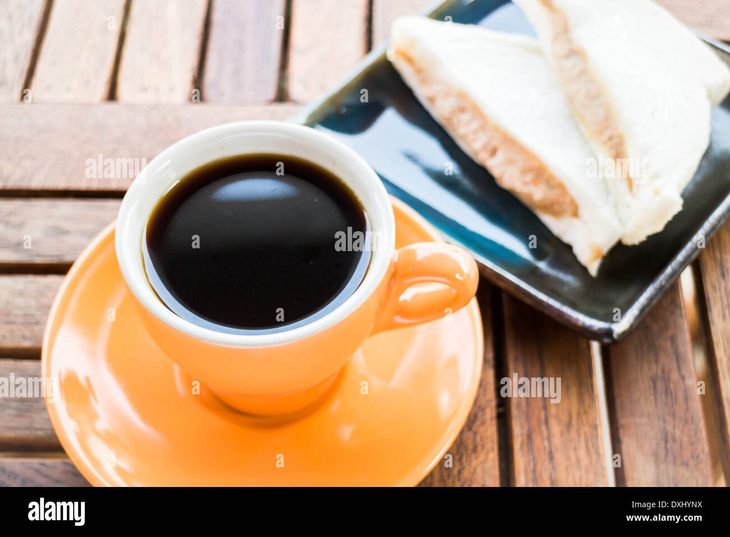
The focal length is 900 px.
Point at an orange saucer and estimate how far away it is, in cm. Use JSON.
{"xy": [229, 444], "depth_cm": 27.0}
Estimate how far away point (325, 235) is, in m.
0.26
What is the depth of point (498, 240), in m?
0.34
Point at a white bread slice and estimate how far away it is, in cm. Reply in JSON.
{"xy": [510, 122], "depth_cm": 36.4}
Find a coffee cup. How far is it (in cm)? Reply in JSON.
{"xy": [307, 343], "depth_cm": 23.5}
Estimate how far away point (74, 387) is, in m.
0.27
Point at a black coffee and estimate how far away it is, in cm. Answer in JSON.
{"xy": [256, 244], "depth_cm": 25.9}
